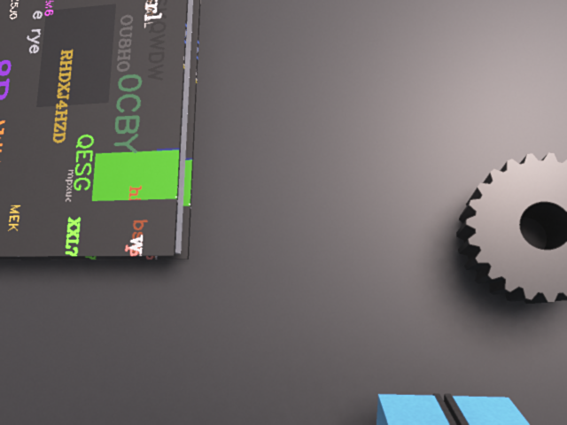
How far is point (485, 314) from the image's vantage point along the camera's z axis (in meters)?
0.133

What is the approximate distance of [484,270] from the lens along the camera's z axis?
0.125 m

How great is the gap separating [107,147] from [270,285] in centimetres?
5.8

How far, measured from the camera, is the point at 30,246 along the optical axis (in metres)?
0.148

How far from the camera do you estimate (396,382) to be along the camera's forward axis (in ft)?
0.440

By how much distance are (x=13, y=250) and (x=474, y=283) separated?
121mm

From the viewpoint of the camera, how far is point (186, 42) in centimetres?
15.7

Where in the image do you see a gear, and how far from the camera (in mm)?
[506, 237], 116 mm

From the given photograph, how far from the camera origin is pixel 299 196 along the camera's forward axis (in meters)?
0.147

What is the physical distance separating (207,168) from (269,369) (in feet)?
0.188

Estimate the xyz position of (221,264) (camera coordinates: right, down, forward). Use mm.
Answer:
(-17, 14, 148)

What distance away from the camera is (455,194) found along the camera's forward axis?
0.139 meters

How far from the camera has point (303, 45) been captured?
0.155 meters

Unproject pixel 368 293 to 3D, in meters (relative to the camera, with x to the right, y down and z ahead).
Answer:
(0.022, 0.021, 0.139)

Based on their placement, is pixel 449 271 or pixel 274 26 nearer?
pixel 449 271

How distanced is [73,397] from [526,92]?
0.145 metres
